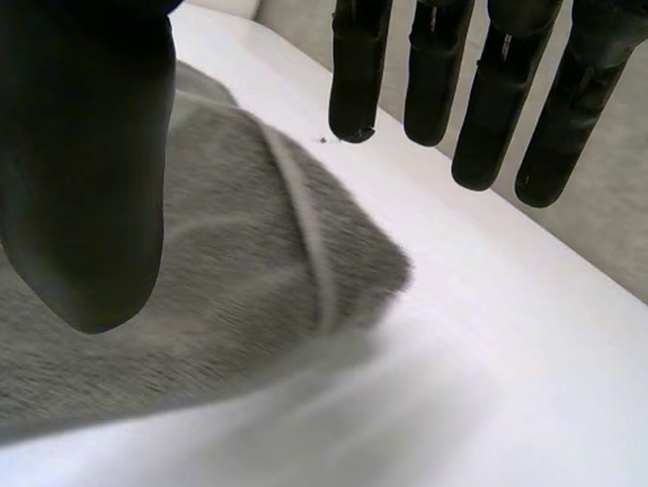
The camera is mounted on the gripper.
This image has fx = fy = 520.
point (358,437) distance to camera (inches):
9.5
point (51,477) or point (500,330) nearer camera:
point (51,477)
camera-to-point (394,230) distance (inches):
17.6
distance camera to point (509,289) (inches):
17.7
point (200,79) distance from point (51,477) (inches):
17.3
